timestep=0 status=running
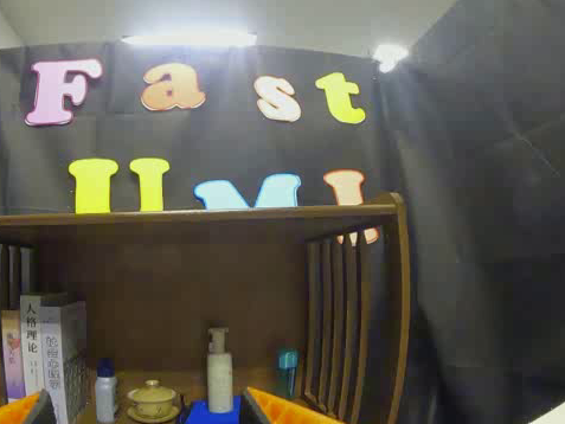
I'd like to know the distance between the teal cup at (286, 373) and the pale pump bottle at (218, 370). around 5 inches
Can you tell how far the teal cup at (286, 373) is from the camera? around 27 inches
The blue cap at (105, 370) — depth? around 22 inches
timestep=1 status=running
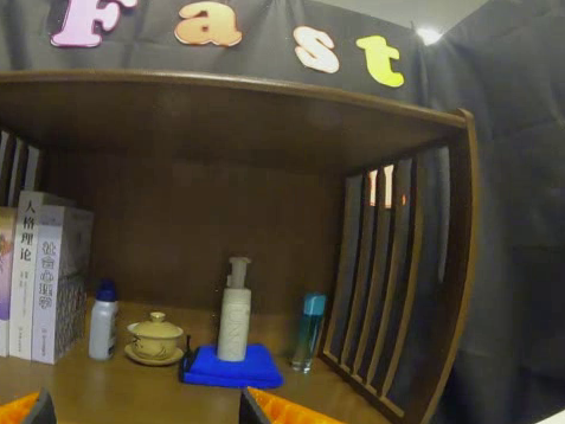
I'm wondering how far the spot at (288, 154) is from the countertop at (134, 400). around 18 inches
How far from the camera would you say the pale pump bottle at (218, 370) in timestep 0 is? around 25 inches
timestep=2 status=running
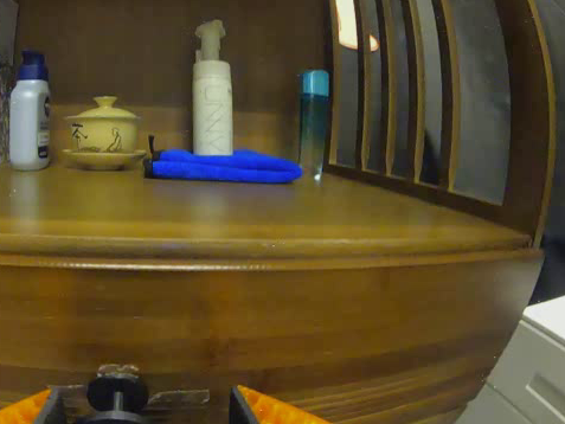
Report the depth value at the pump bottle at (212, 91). around 18 inches
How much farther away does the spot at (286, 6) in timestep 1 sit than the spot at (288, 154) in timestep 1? around 35 inches
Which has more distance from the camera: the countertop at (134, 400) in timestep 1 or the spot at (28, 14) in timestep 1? the spot at (28, 14) in timestep 1
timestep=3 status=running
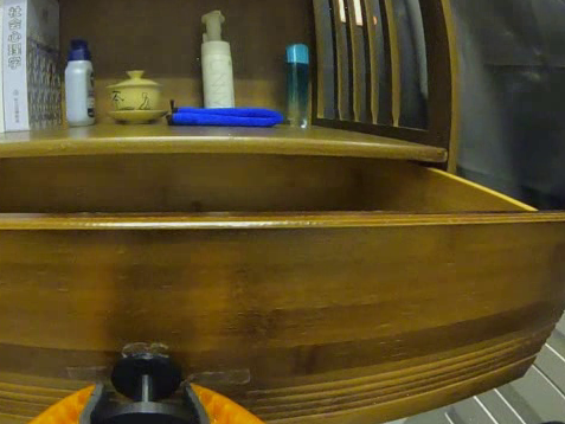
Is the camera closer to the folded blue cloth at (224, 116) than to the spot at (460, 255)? nope
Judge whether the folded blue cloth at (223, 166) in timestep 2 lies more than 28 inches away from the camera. nope
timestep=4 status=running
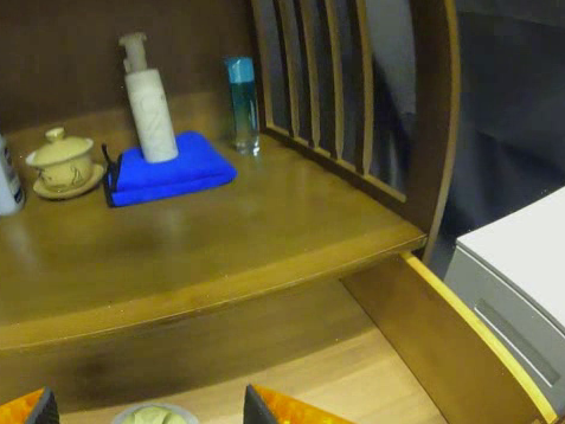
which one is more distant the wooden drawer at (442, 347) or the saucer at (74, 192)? the saucer
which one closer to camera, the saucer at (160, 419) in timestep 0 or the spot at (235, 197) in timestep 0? the saucer at (160, 419) in timestep 0
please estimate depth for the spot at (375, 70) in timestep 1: around 61 inches
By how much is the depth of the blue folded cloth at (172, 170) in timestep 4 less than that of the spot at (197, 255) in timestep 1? 10 inches
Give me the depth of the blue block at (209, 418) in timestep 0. around 23 inches
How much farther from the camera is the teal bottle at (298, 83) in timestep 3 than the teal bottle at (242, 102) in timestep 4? 4 inches
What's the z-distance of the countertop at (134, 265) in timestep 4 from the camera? around 12 inches
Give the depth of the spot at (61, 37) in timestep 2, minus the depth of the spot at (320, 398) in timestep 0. -8 inches
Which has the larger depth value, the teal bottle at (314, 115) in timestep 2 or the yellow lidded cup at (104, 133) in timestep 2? the teal bottle
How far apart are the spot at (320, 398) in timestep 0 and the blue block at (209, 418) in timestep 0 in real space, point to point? around 8 inches
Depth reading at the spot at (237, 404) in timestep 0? around 26 inches
